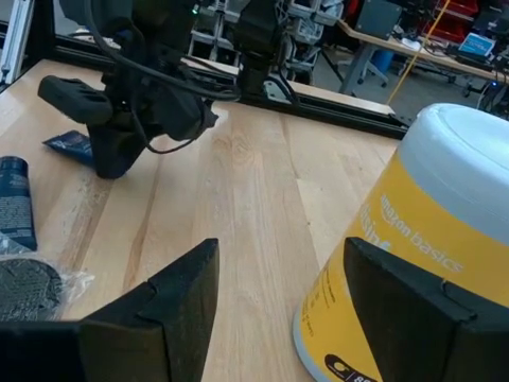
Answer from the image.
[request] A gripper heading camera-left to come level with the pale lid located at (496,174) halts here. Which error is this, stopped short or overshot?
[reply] Overshot
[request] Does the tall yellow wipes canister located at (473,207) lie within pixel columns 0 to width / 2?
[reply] No
